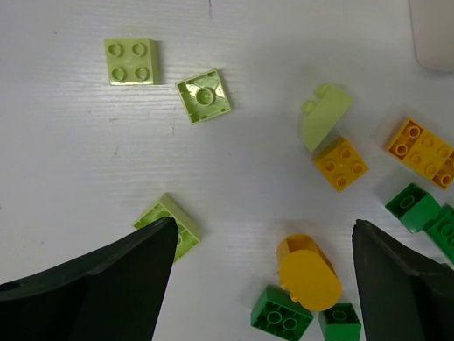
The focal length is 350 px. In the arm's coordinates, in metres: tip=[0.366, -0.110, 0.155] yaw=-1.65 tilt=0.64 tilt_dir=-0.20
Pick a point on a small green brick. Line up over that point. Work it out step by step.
Small green brick: at (204, 96)
Spot straight below the gripper: (252, 167)
Gap right in the image ≈ -0.036 m
Gap up in the image ≈ 0.056 m
Image right, in the arm's axes = (cos(yaw), sin(yaw)) = (cos(-1.65), sin(-1.65)) = (-0.079, -0.997)
Image up, in the arm's axes = (-sin(yaw), cos(yaw)) = (0.997, -0.079)
Move = gap right × image right + gap up × image up = -0.036 × (-0.079, -0.997) + 0.056 × (0.997, -0.079) = (0.059, 0.031) m
New position = tip + move = (0.366, -0.110) + (0.059, 0.031) = (0.425, -0.079) m
Distance to move = √(0.059² + 0.031²) = 0.067 m
Lined up before the move (within 0.02 m)? 0.067 ≥ 0.02, so no
